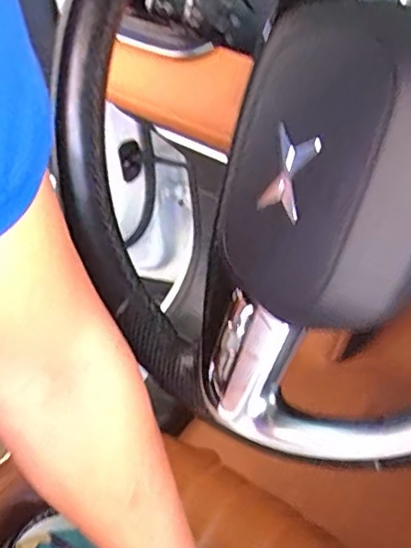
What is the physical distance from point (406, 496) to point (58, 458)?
79.6cm

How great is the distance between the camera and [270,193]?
1.038 feet

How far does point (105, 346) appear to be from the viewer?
0.350m

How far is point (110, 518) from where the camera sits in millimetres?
379

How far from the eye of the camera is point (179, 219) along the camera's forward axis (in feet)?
4.197

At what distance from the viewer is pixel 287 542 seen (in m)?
0.545

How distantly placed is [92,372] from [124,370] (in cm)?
2.4

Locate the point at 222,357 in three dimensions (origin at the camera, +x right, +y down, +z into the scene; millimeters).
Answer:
(12, 57, 389)

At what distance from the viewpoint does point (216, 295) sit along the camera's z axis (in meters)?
0.385

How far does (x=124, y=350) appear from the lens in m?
0.364

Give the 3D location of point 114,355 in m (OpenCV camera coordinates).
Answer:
(-0.053, 0.051, 0.355)

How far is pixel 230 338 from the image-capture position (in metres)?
0.381

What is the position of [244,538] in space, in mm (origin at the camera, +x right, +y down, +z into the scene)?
(39, 260, 549)

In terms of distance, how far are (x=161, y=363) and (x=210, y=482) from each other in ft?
0.828

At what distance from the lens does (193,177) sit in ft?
3.379
